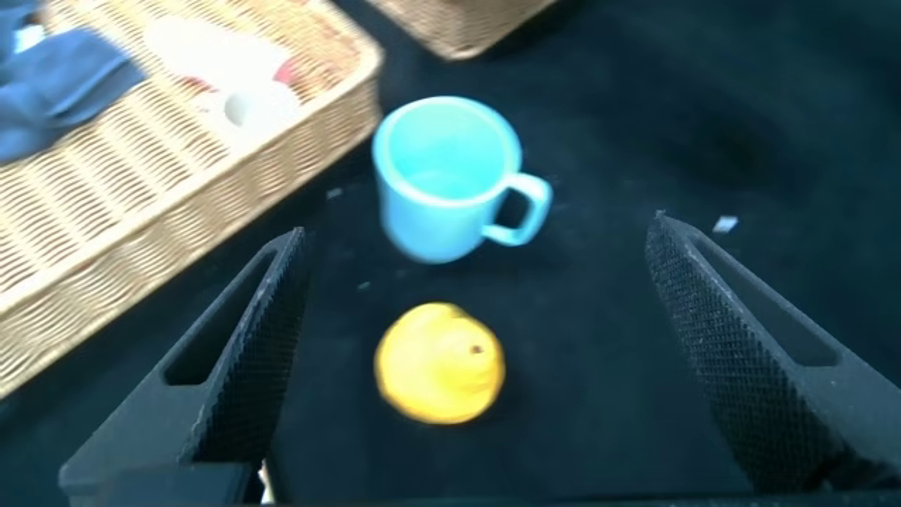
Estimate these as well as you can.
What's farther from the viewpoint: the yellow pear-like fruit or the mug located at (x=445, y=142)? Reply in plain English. Between the yellow pear-like fruit and the mug located at (x=445, y=142), the object deeper in the scene is the mug.
